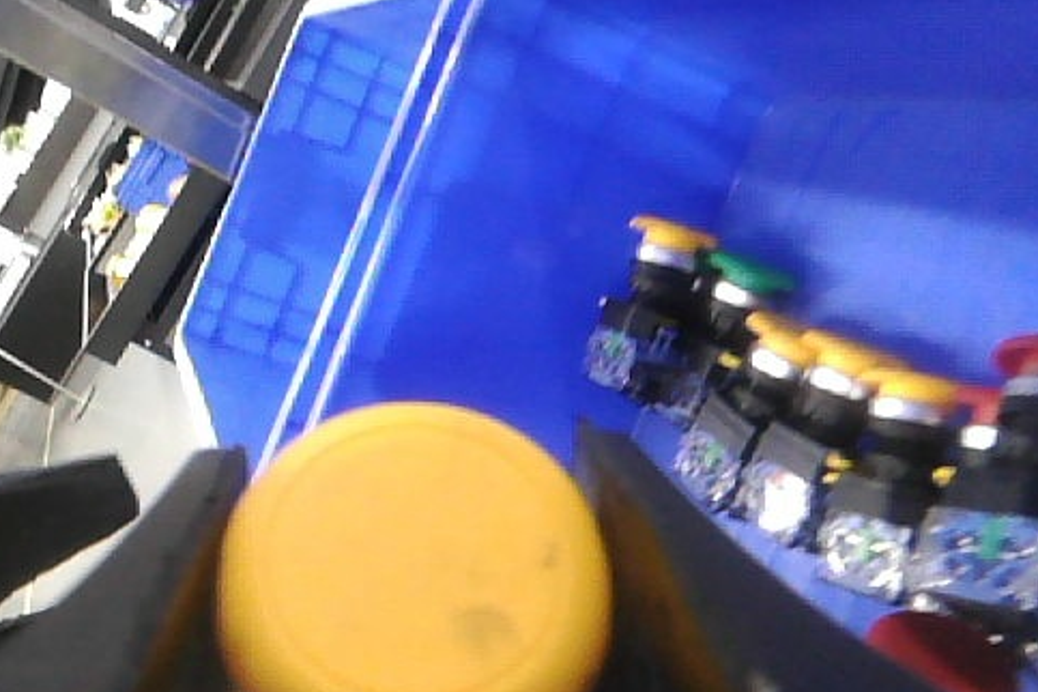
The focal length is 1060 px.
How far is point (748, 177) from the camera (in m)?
0.513
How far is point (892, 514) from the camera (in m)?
0.346
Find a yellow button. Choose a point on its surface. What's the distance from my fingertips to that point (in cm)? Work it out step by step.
Where the fingertips would meet: pixel (418, 519), depth ≈ 11.7 cm
Yellow button: pixel (413, 583), depth ≈ 9.6 cm
Ahead = object depth − fingertip depth = 9.6 − 11.7 = -2.1 cm
Right of the fingertips ≈ -0.1 cm
Down from the fingertips ≈ 0.0 cm
Distance = √(ahead² + right² + down²) = √((-2.1)² + (-0.1)² + 0.0²) = 2.1 cm
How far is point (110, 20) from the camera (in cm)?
96.1
